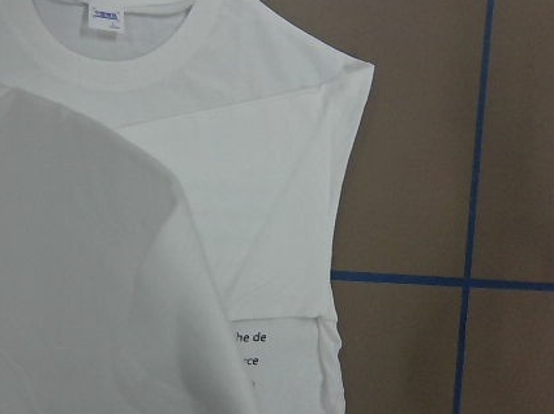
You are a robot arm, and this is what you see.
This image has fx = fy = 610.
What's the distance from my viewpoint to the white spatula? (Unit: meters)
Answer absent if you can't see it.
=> absent
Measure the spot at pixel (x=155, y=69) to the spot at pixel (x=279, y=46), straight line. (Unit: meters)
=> A string stretched from the spot at pixel (x=155, y=69) to the spot at pixel (x=279, y=46) would measure 0.129 m.
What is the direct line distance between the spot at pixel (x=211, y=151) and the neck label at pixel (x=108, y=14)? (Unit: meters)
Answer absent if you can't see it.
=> Between the spot at pixel (x=211, y=151) and the neck label at pixel (x=108, y=14), the distance is 0.148 m.
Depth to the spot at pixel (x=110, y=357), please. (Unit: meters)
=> In camera coordinates, the spot at pixel (x=110, y=357) has a depth of 0.261 m.
